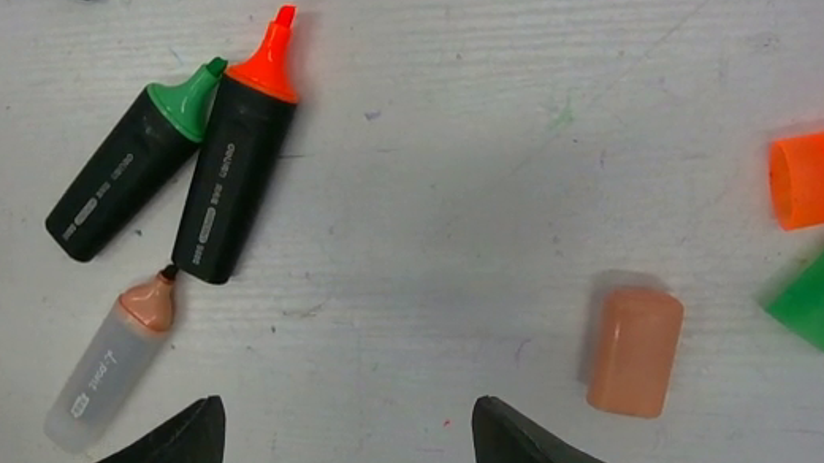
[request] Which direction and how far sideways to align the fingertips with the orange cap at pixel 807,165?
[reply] right by 12.9 cm
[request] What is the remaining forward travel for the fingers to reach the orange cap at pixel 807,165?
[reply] 5.9 cm
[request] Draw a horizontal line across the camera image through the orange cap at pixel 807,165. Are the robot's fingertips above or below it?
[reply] below
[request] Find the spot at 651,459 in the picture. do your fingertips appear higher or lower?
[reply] higher
